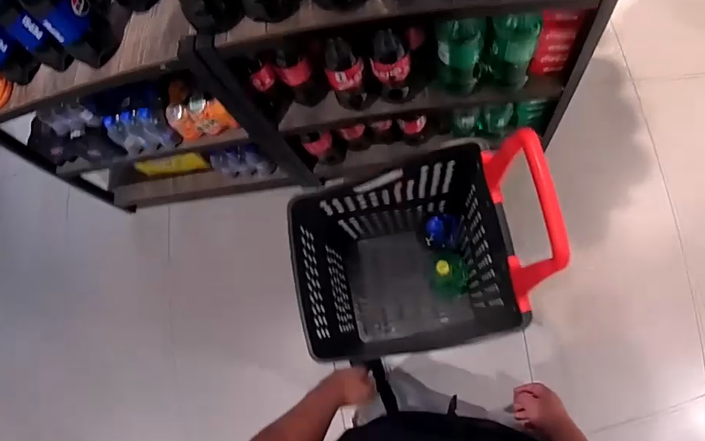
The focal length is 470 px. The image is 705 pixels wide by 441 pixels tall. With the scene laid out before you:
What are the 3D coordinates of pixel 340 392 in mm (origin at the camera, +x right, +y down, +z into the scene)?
(-27, 247, 643)

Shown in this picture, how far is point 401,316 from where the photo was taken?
4.719 feet

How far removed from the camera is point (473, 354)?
1.288 metres

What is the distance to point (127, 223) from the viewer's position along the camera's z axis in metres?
1.632

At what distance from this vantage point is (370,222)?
1.301 m

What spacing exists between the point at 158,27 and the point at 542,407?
93.7 centimetres

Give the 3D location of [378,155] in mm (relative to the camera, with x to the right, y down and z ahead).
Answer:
(76, -190, 1358)

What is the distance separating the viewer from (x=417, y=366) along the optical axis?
52.23 inches

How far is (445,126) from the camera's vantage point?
1.352m

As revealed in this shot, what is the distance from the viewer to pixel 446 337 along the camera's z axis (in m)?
1.289

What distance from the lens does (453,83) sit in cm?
101.9

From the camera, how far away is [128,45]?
82.0cm

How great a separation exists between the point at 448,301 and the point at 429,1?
892 mm

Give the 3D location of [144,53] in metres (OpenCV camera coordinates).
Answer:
(-0.418, -0.296, 0.799)

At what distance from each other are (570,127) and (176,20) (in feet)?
4.209
